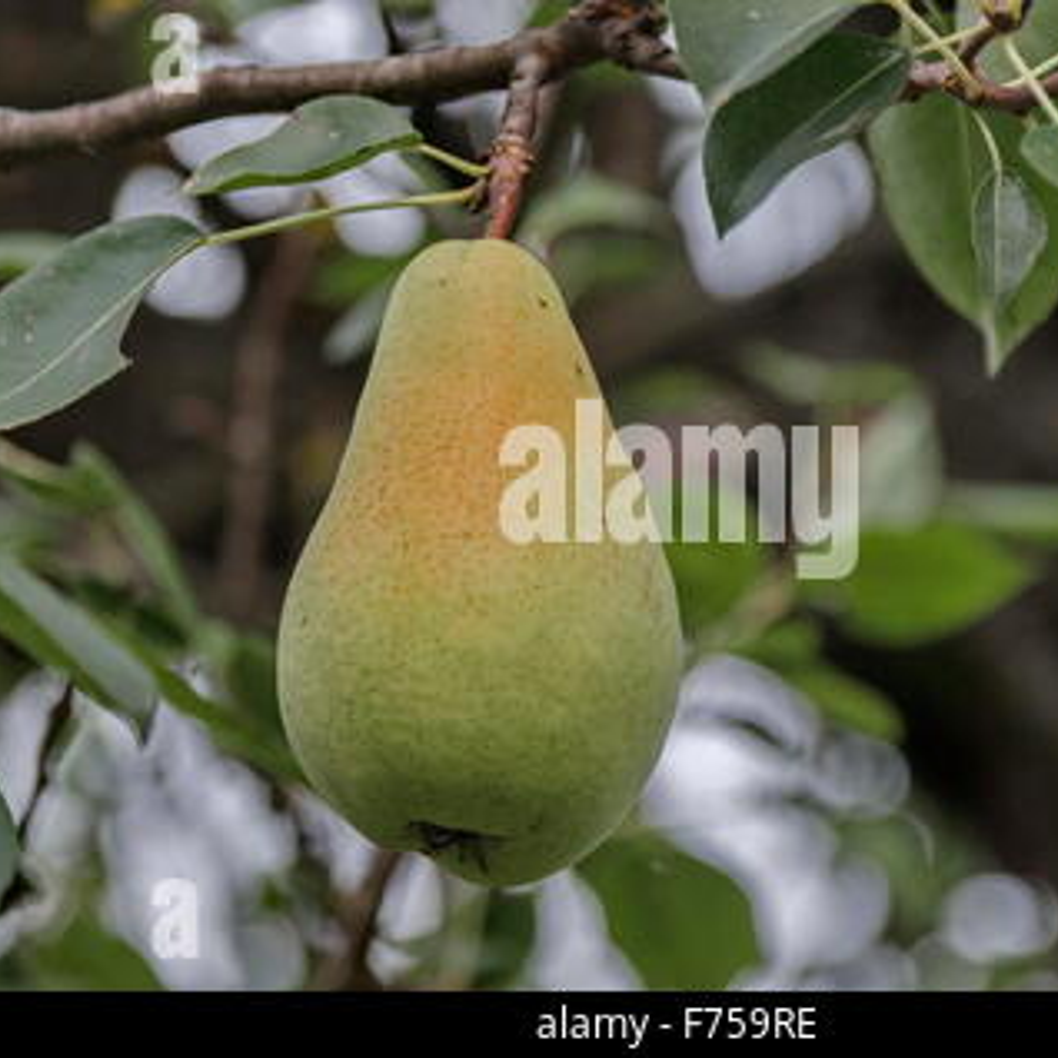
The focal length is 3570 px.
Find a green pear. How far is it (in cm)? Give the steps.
Position in the image: (467, 607)
Opposite edges: (454, 247), (487, 880)
Span in the image = sqrt((487 - 454)**2 + (880 - 247)**2) = 634 px
Real span ~ 10.3 cm
Distance from the camera = focal length * real span / span in the image = 3570 * 10.3 / 634 = 58.0 cm
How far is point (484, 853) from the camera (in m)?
0.600
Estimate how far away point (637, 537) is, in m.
0.597
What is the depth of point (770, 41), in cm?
55.8
